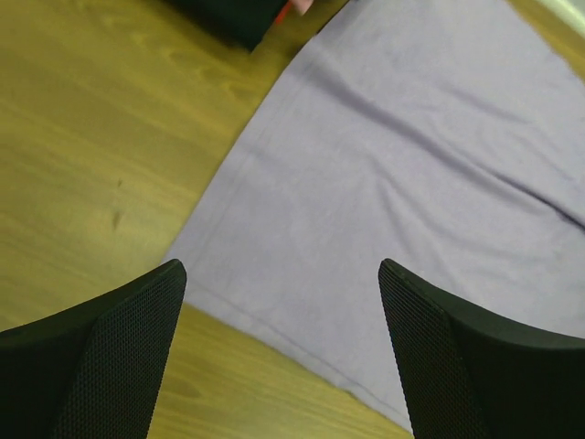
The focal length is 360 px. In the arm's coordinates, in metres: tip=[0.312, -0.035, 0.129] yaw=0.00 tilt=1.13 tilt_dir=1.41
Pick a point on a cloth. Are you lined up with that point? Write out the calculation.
Cloth: at (417, 137)
Where the gripper would land, going straight down: (235, 284)
Gap right in the image ≈ 0.159 m
Gap up in the image ≈ 0.134 m
Image right, in the arm's axes = (cos(yaw), sin(yaw)) = (cos(0.00), sin(0.00)) = (1.000, 0.000)
Image up, in the arm's axes = (-sin(yaw), cos(yaw)) = (0.000, 1.000)
Move = gap right * image right + gap up * image up = 0.159 * (1.000, 0.000) + 0.134 * (0.000, 1.000) = (0.159, 0.134) m
New position = tip + move = (0.312, -0.035) + (0.159, 0.134) = (0.471, 0.099) m
Length of the move = sqrt(0.159^2 + 0.134^2) = 0.208 m
Lined up (within 0.02 m)? 0.208 >= 0.02, so no
